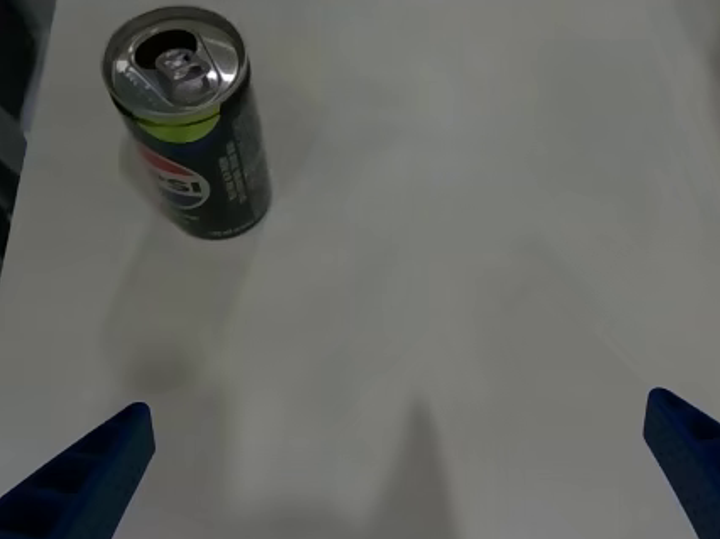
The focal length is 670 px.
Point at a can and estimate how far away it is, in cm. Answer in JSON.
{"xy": [186, 93], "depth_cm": 23.2}
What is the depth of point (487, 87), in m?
0.37
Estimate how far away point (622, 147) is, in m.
0.36
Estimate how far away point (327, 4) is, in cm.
38.9
